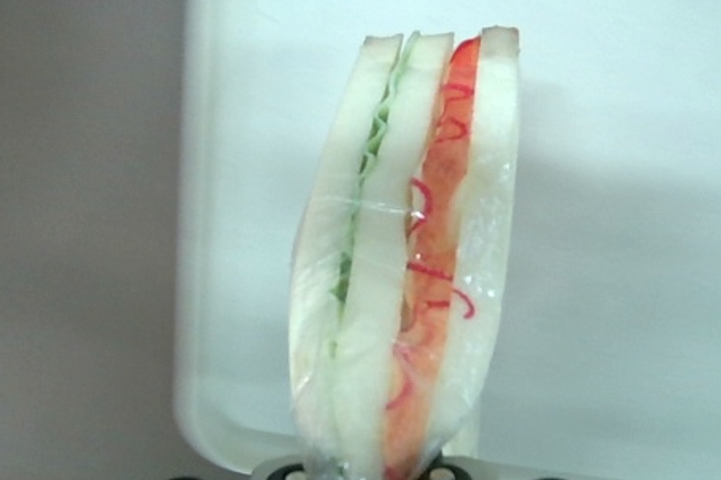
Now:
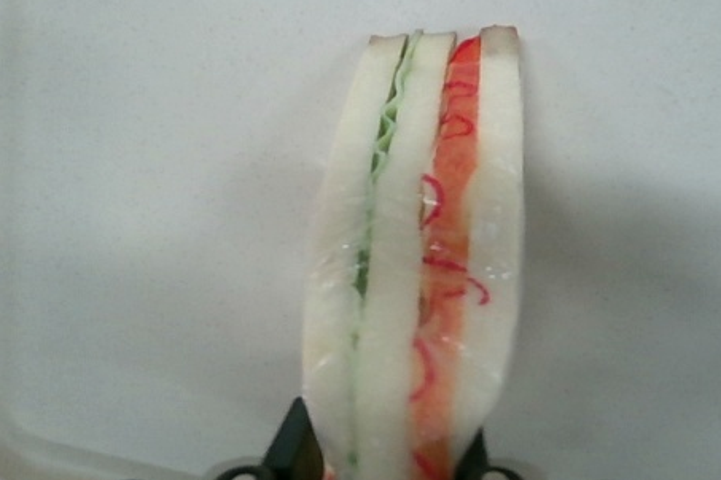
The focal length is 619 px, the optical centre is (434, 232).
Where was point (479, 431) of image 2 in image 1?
on the gripper
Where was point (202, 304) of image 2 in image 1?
hidden
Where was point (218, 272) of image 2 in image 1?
hidden
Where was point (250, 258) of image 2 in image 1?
hidden
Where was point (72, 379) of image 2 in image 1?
[275, 379]
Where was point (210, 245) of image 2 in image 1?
hidden
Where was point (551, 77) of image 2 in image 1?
[655, 125]
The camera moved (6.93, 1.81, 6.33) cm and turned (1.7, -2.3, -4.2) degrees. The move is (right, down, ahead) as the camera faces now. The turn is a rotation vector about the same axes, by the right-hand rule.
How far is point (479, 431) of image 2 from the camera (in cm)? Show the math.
In image 1: it moves with the camera, so can't triangulate
Estimated depth ≈ 13.4 cm
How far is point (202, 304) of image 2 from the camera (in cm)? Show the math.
In image 1: hidden, so can't triangulate
Estimated depth ≈ 22.3 cm
